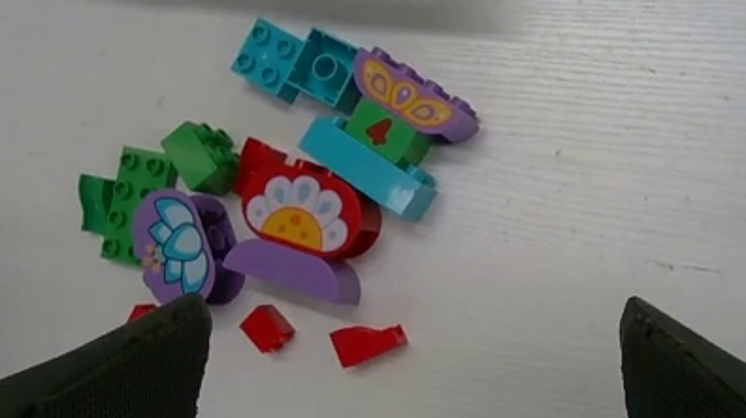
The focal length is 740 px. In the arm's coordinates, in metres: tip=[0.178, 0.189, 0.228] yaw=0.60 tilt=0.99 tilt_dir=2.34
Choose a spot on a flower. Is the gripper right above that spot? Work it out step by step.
Flower: at (298, 211)
Where the gripper would land: (542, 304)
Gap right in the image ~ -0.114 m
Gap up in the image ~ 0.044 m
Image right, in the arm's axes = (cos(yaw), sin(yaw)) = (cos(0.60), sin(0.60)) = (0.825, 0.565)
Image up, in the arm's axes = (-sin(yaw), cos(yaw)) = (-0.565, 0.825)
Move = gap right * image right + gap up * image up = -0.114 * (0.825, 0.565) + 0.044 * (-0.565, 0.825) = (-0.119, -0.028) m
New position = tip + move = (0.178, 0.189) + (-0.119, -0.028) = (0.059, 0.161) m
Length of the move = sqrt((-0.119)**2 + (-0.028)**2) = 0.122 m
Lined up (within 0.02 m)? 0.122 >= 0.02, so no
